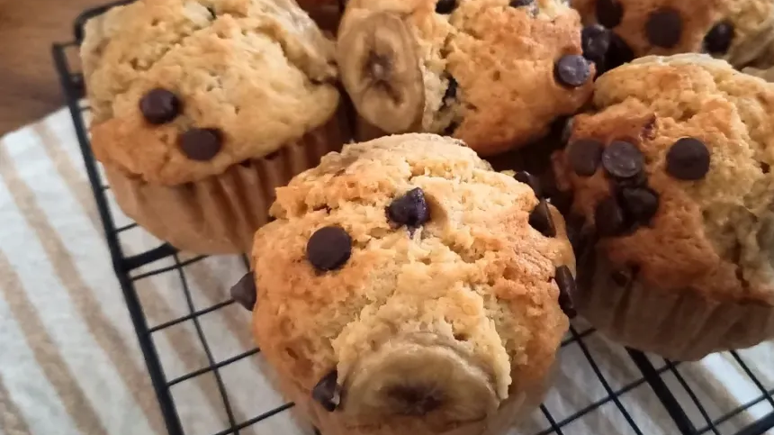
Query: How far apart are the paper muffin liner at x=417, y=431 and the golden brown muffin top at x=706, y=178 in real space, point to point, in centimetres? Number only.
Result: 9.0
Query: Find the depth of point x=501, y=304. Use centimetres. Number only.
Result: 26.2
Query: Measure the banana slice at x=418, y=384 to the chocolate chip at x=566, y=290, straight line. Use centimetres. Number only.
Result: 4.2
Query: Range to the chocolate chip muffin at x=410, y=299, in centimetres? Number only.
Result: 25.4
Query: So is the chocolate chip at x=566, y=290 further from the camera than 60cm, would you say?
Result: no
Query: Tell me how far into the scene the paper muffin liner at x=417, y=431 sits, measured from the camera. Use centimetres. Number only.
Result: 25.8
